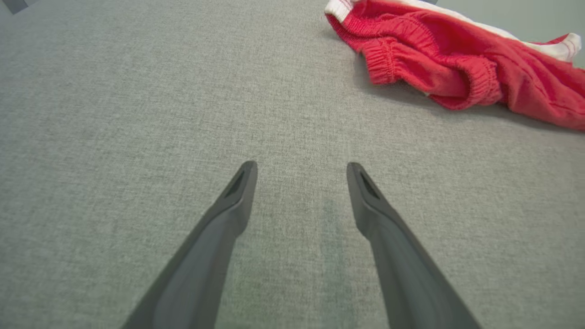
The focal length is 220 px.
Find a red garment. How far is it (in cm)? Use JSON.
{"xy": [470, 66], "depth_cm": 15.5}
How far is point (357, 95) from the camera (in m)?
0.173
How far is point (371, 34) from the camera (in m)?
0.194
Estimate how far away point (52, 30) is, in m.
0.184
